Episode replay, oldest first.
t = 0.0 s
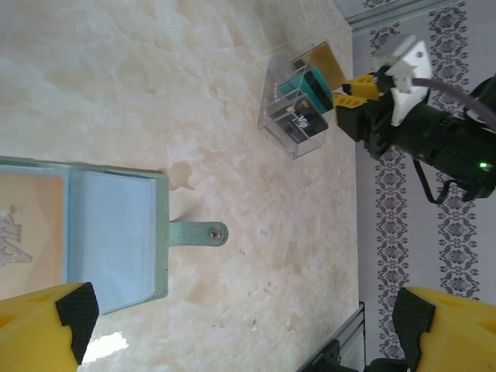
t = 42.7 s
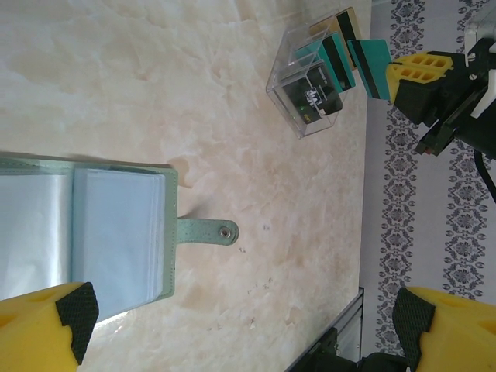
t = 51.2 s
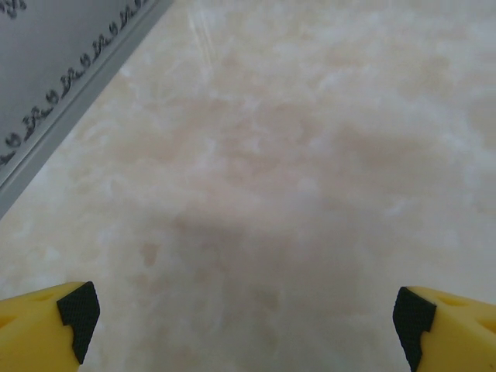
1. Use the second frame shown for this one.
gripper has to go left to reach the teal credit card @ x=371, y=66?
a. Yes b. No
b
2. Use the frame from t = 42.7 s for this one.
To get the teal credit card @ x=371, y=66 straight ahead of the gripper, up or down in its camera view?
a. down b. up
b
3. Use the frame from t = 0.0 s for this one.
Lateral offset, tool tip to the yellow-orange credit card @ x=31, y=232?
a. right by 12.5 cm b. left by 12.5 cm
b
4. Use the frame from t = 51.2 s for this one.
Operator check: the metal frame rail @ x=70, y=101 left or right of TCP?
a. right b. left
b
